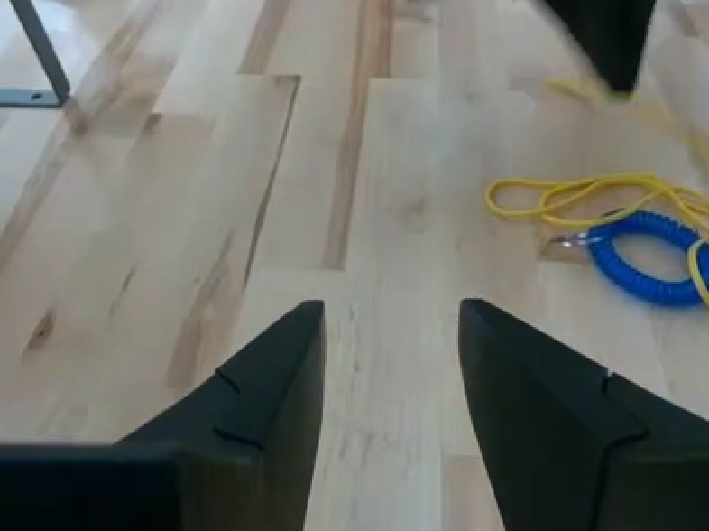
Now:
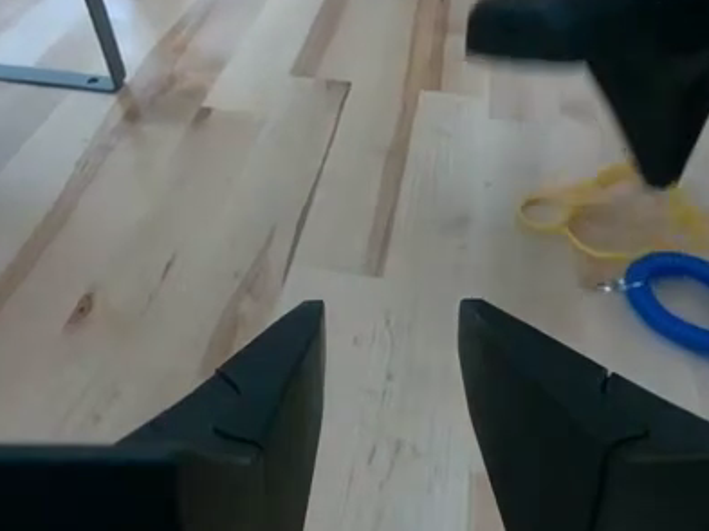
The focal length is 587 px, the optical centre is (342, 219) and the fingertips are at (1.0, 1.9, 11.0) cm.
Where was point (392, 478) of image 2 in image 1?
[365, 469]
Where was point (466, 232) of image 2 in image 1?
[424, 216]
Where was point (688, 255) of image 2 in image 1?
[649, 213]
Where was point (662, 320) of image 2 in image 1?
[619, 271]
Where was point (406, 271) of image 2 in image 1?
[367, 262]
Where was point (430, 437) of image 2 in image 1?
[400, 427]
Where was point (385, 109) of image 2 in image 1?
[336, 100]
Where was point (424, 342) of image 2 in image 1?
[390, 332]
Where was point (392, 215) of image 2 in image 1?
[349, 208]
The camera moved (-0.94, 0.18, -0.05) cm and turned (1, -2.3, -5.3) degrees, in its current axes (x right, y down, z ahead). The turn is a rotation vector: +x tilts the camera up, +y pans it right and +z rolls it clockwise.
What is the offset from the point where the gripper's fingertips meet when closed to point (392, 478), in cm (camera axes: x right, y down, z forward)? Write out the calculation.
Match in image 1: (365, 469)
Lens distortion: small
Without the rotation = (365, 469) rotated by (-1, 2.3, 5.3) degrees = (365, 484)
Parallax in x = 365 − 392 = -27 px
Pixels from centre = 365 − 342 = 23 px
Depth = (focal length × move right − pixels from centre × move ahead) / parallax = (587 × (-0.94) − 23 × (-0.05)) / (-27) = (-551.78 − (-1.15)) / (-27) = -550.63 / (-27) = 20.4 cm
Right of the camera = (x − centre x) × depth / focal length = (392 − 342) × 20.4 / 587 = 1.7 cm
Down from the camera = (y − centre y) × depth / focal length = (478 − 219) × 20.4 / 587 = 9.0 cm
From the fingertips = (right, down, depth) − fingertips = (1.7, 9.0, 20.4) − (1.0, 1.9, 11.0) = (0.7, 7.1, 9.4) cm
If I closed now, would that point be between the fingertips? no
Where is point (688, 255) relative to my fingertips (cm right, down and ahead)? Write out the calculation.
Match in image 1: (649, 213)
Lens distortion: small
Without the rotation = (649, 213) rotated by (-1, 2.3, 5.3) degrees = (679, 253)
Parallax in x = 679 − 688 = -9 px, too small to triangulate
Depth by eye ≈ 26.8 cm
Right of the camera ≈ 16.0 cm
Down from the camera ≈ 1.6 cm
From the fingertips = (right, down, depth) − fingertips = (16.0, 1.6, 26.8) − (1.0, 1.9, 11.0) = (15.0, -0.3, 15.8) cm
If I closed now, would that point be between the fingertips? no
